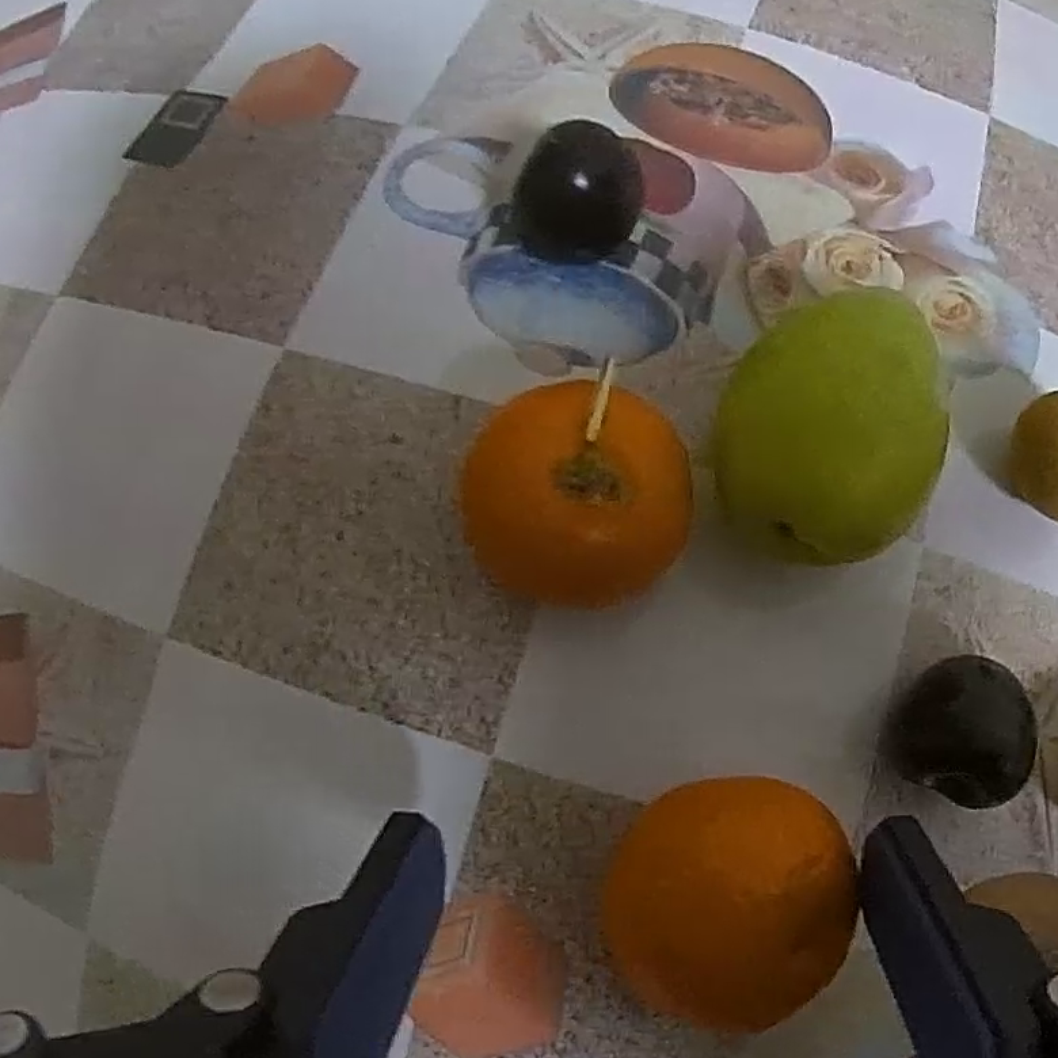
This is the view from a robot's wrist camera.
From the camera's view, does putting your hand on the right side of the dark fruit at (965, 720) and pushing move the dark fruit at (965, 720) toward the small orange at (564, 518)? yes
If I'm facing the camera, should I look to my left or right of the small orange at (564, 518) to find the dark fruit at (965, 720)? left
